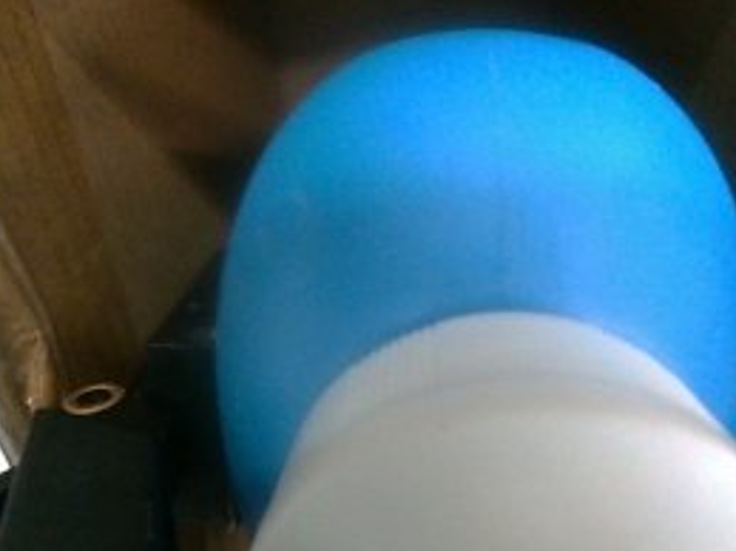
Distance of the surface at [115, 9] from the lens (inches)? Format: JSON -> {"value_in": 3.7}
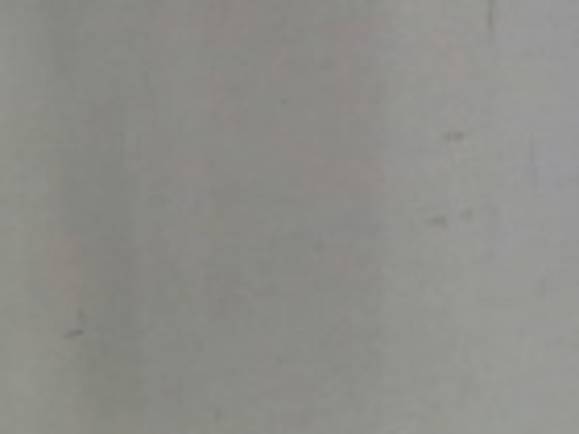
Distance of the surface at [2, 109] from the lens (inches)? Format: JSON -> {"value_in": 9.4}
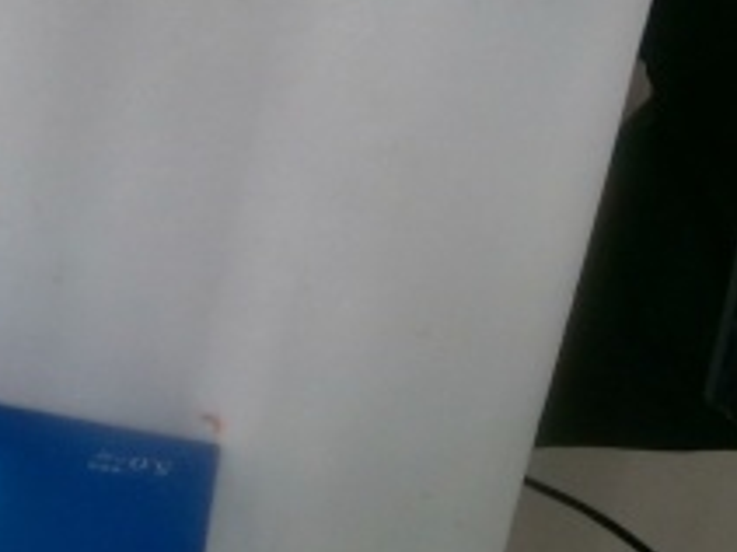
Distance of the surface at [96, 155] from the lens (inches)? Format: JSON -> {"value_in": 11.8}
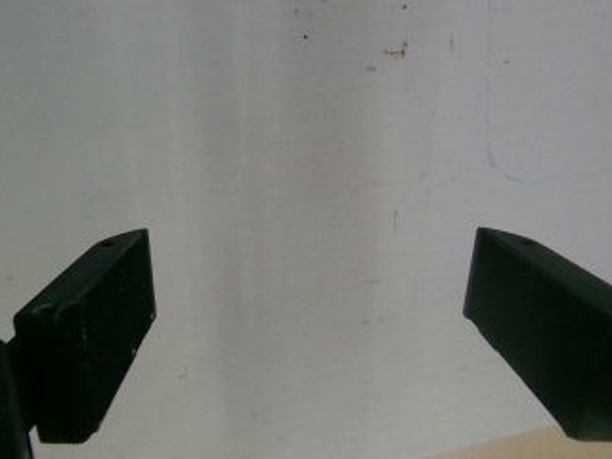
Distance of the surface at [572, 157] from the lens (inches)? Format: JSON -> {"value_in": 11.3}
